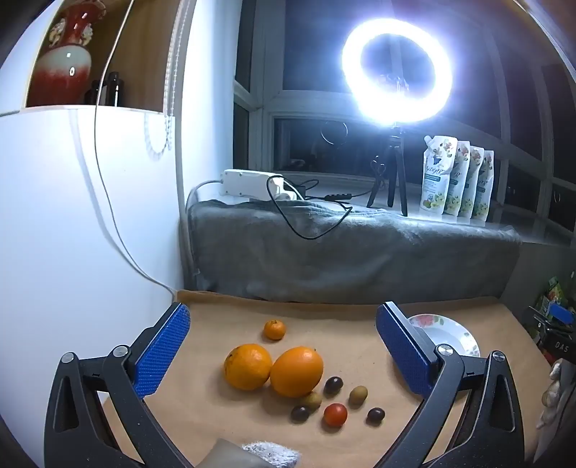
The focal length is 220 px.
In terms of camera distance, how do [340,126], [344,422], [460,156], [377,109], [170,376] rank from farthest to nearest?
[340,126], [460,156], [377,109], [170,376], [344,422]

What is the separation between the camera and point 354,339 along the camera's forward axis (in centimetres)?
35.5

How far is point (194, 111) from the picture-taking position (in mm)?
393

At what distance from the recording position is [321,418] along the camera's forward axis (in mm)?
217

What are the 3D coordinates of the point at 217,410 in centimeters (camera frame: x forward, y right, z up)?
(22.1, -8.9, -22.9)

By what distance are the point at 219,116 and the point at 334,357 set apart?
0.620 meters

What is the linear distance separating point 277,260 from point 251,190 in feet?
0.461

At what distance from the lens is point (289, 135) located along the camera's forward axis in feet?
3.500

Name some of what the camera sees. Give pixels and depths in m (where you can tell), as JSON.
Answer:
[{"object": "red cherry tomato", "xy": [335, 414], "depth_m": 0.203}, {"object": "small mandarin", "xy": [274, 329], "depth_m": 0.354}, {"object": "white cabinet", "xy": [72, 216]}, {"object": "tripod", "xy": [392, 168], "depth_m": 0.447}, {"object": "power strip", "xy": [252, 184], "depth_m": 0.404}]

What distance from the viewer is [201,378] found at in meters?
0.268

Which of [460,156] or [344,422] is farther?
[460,156]

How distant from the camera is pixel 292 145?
109.0 cm

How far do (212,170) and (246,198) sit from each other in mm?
174

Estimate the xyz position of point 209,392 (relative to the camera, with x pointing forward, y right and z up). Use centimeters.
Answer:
(24.7, -10.5, -21.7)

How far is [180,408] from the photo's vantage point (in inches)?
8.34

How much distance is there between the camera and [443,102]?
0.330 metres

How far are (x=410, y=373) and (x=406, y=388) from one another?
0.282 m

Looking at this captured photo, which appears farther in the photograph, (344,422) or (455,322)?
(455,322)
